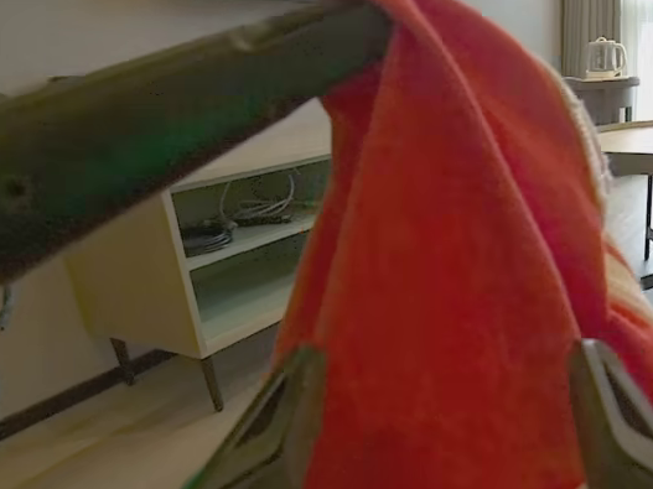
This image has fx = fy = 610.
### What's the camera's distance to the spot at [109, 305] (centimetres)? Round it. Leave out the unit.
143

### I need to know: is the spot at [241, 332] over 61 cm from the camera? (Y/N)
Y.

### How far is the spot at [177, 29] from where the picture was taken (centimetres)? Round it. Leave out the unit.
164

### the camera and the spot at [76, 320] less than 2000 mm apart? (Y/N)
Y.

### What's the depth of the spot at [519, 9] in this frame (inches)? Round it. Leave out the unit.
117

